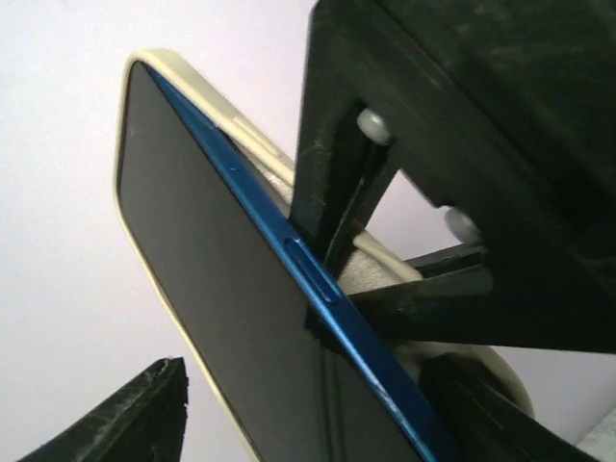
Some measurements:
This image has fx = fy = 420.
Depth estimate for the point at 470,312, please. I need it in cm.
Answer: 6.7 centimetres
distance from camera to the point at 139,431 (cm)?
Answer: 6.9 centimetres
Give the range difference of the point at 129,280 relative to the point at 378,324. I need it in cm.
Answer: 30.1 centimetres
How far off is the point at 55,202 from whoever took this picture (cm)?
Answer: 37.9 centimetres
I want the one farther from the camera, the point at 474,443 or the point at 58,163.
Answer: The point at 58,163
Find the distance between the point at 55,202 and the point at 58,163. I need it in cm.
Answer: 3.7 centimetres
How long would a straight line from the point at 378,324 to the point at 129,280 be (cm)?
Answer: 35.4 centimetres
